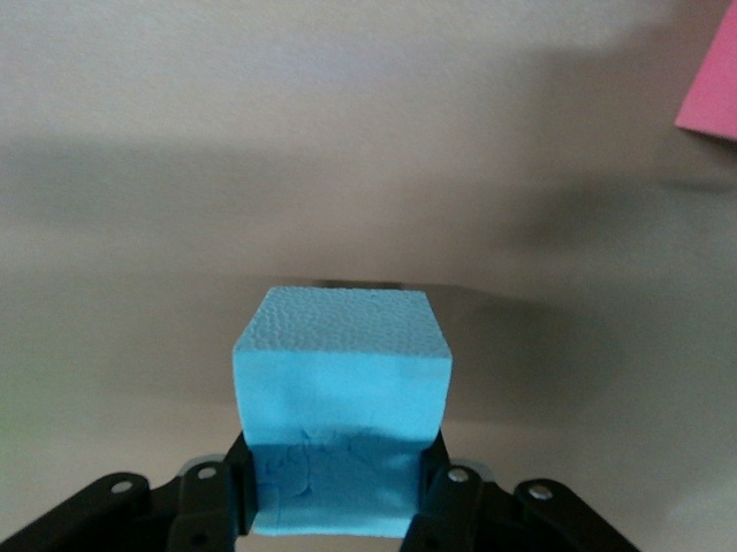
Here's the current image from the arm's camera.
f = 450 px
- Give me the range from the camera to the cyan block at pixel x=342, y=368.
Options: 52.5 cm | 25.0 cm | 11.9 cm | 5.6 cm
- 11.9 cm
- camera to point x=344, y=519 distance pls
Options: 24.4 cm | 13.3 cm | 44.7 cm
- 13.3 cm
- Camera-to-point x=456, y=366 range?
Options: 20.7 cm | 4.7 cm | 9.9 cm
- 20.7 cm
- Find the distance between point x=432, y=436 and the camera.
Options: 5.8 cm | 8.5 cm | 3.9 cm | 12.7 cm
- 12.7 cm
